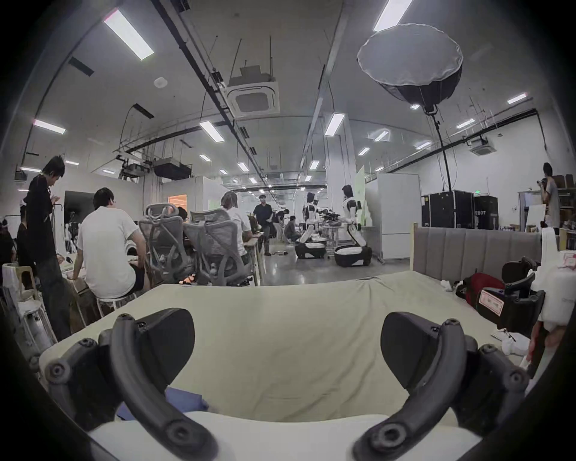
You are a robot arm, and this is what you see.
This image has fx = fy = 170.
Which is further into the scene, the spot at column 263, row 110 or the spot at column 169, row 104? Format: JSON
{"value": "spot at column 169, row 104"}

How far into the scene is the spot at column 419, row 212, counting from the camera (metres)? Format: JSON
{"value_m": 2.83}

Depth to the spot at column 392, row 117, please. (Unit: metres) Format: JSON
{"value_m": 4.96}

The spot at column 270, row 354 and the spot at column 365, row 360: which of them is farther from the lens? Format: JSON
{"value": "spot at column 270, row 354"}

